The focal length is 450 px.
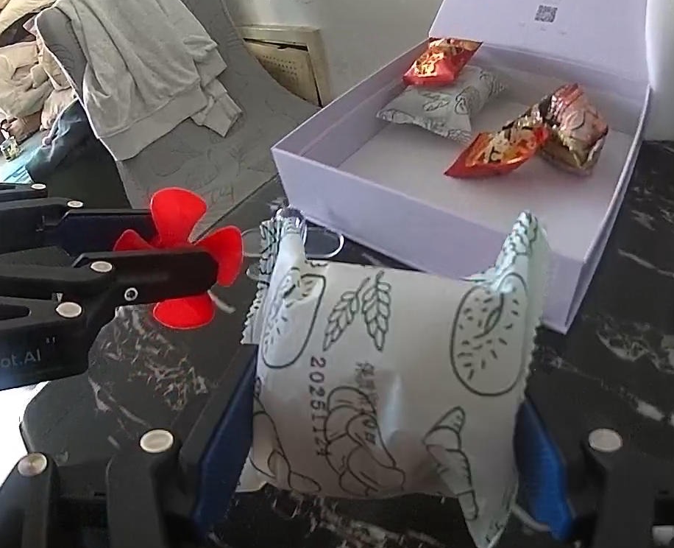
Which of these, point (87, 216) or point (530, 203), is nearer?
point (87, 216)

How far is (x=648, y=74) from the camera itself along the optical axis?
0.916ft

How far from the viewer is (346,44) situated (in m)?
0.870

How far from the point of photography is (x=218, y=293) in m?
0.316

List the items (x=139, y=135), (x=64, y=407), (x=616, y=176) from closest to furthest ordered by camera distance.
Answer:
(x=64, y=407)
(x=616, y=176)
(x=139, y=135)

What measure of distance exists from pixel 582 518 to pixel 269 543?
184 mm

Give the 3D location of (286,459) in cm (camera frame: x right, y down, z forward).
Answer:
(-1.2, 4.4, 10.0)

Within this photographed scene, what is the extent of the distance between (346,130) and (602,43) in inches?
9.47

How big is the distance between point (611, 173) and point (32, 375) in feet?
1.225

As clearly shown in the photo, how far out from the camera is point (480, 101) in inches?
13.93

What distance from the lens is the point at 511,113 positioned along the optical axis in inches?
14.91

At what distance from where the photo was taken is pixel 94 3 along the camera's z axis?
2.249 ft

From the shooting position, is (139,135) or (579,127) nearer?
(579,127)

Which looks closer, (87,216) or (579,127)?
(87,216)

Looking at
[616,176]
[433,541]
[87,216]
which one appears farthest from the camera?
[616,176]

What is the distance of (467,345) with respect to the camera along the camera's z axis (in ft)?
0.295

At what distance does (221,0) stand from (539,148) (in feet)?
2.879

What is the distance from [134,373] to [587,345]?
28.7 cm

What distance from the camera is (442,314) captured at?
9.2cm

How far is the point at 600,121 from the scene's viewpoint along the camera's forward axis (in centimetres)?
28.7

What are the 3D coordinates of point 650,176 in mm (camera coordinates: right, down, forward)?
(252, -74, 296)

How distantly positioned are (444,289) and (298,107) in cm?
98.9

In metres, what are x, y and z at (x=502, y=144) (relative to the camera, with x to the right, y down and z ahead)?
(0.121, -0.094, 0.305)
